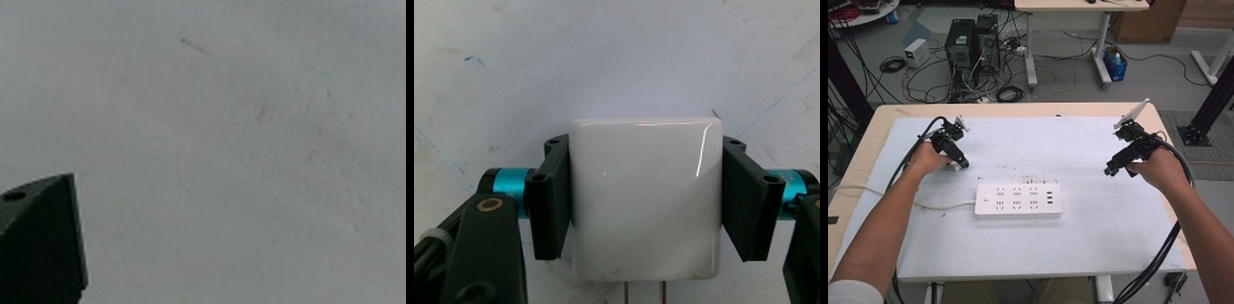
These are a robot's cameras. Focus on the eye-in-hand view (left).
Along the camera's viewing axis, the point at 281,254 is twenty-two centimetres out.
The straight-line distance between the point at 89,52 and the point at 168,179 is six centimetres.
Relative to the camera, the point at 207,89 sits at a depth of twenty-two centimetres.
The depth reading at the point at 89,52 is twenty-two centimetres.
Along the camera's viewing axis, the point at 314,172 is twenty-two centimetres out.
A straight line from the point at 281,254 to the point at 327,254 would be two centimetres long.
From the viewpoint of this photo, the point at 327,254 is twenty-two centimetres away.
